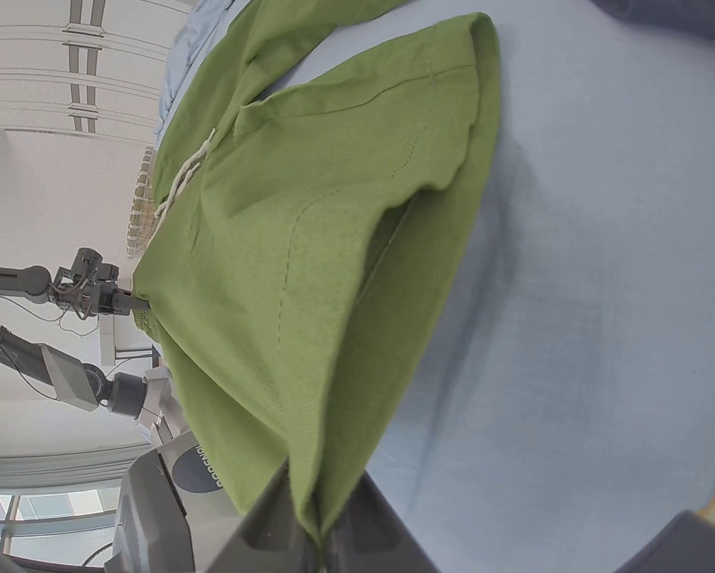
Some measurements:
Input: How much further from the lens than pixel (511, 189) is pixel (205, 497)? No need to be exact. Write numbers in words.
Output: Sixty-eight millimetres
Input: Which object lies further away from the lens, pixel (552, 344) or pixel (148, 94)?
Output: Pixel (148, 94)
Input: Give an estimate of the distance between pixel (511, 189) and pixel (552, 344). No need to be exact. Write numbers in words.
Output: Fifty-four millimetres
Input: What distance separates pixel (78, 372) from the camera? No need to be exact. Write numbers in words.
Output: Two hundred sixty-two millimetres
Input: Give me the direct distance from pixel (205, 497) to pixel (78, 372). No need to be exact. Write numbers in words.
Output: Three hundred thirty-seven millimetres
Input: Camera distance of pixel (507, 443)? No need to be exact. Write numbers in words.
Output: Eighty-two millimetres
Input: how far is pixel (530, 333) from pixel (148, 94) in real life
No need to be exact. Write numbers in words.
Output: Two thousand two hundred ten millimetres
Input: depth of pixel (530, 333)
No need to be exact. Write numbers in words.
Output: Eighty-two millimetres
